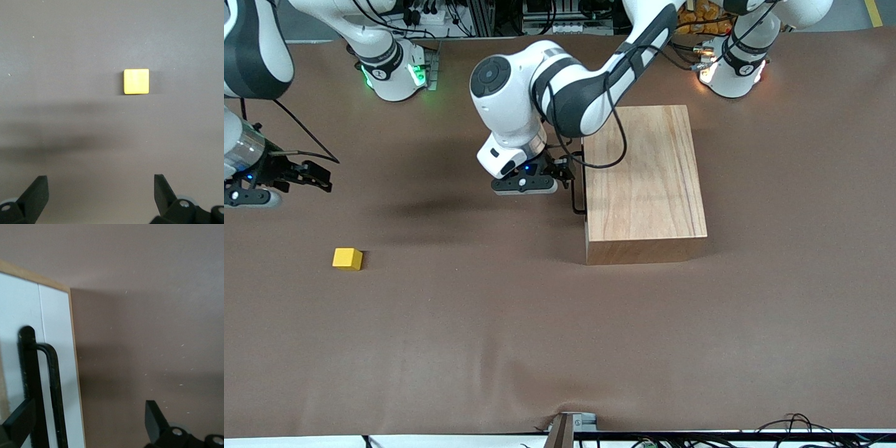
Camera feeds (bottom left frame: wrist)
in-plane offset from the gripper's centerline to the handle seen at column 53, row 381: 4 centimeters to the left, 1 centimeter up
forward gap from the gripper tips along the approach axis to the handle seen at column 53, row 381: 4 centimeters
